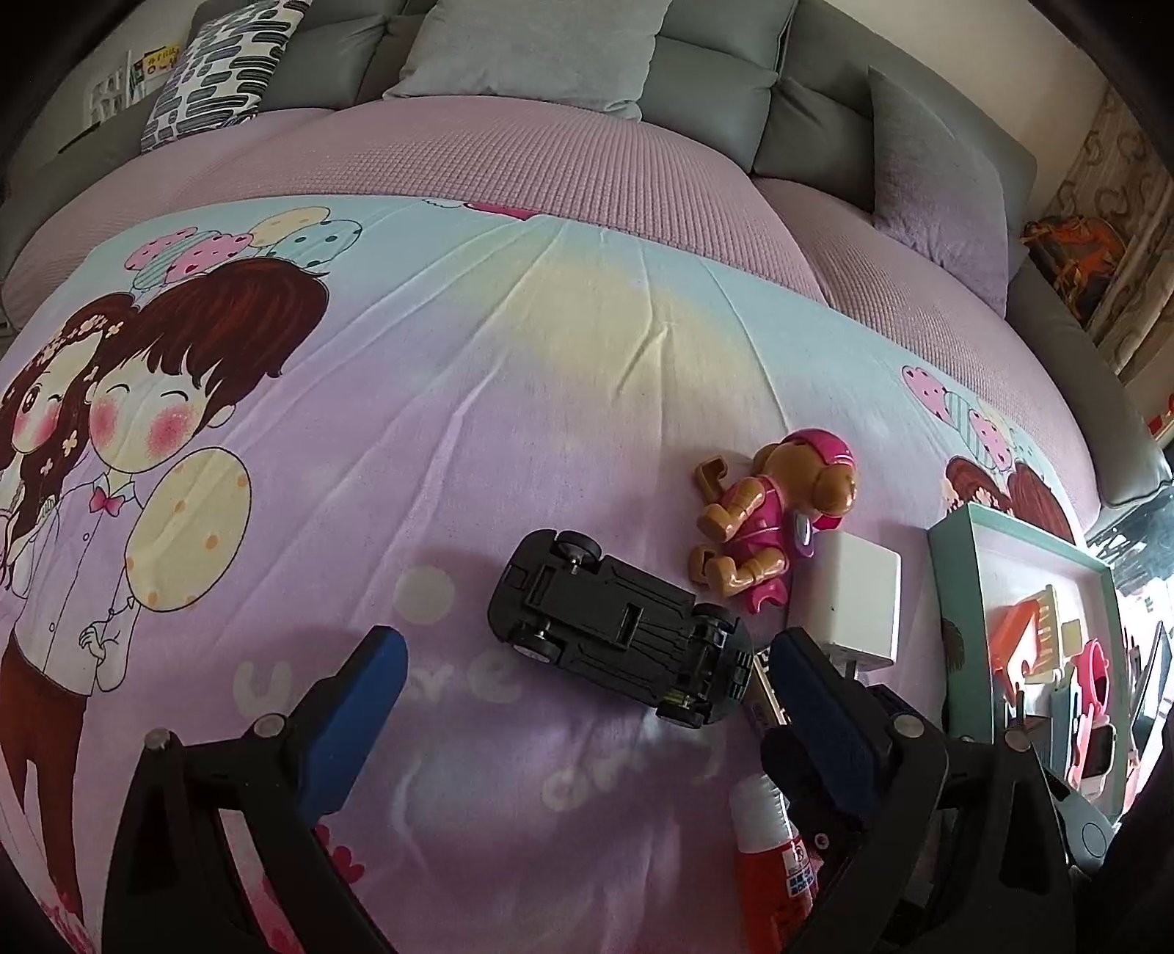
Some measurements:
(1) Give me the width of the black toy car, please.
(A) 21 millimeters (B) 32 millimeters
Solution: B
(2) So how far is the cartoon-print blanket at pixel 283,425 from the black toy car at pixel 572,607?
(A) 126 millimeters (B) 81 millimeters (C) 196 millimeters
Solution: A
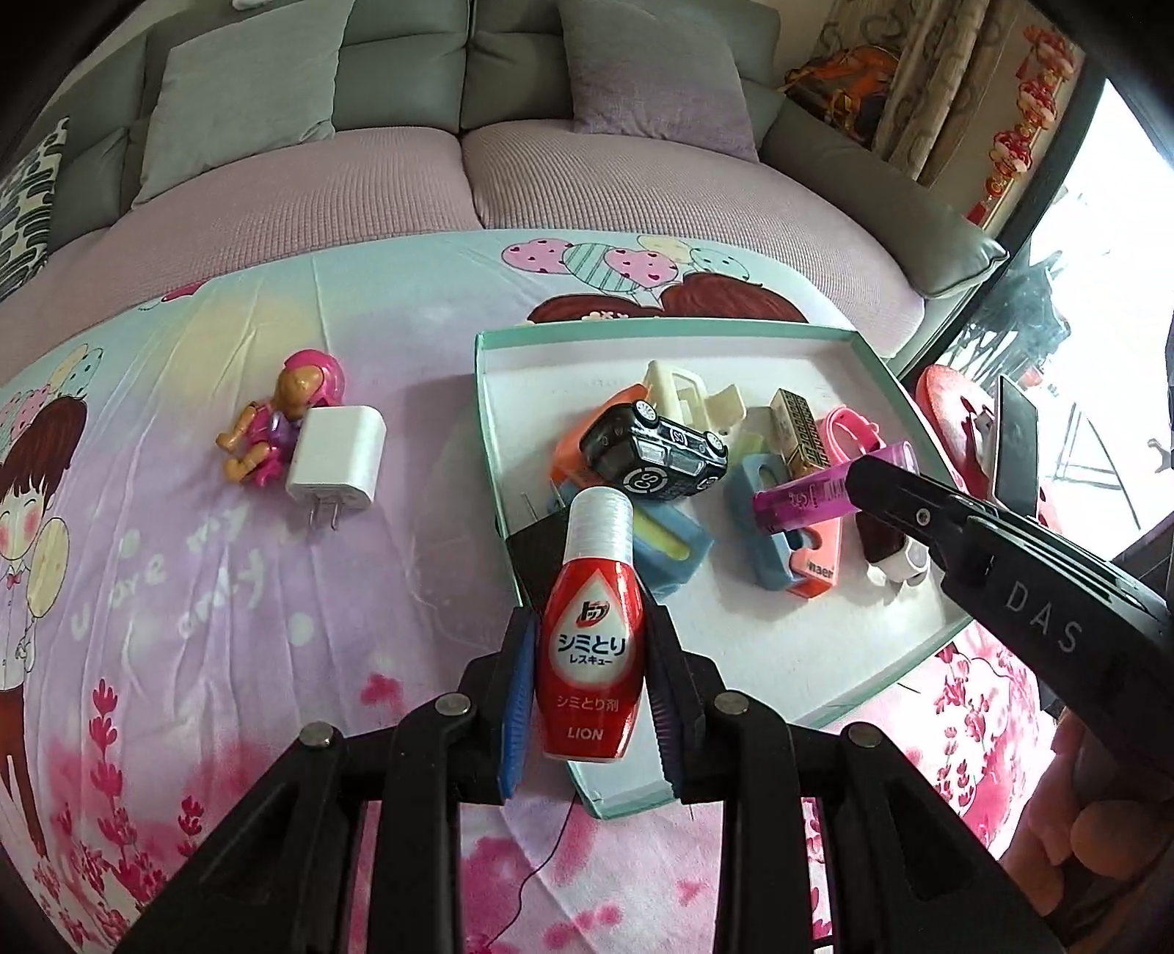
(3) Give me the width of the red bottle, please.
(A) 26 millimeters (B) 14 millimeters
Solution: A
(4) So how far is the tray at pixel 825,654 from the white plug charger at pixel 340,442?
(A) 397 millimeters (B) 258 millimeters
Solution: B
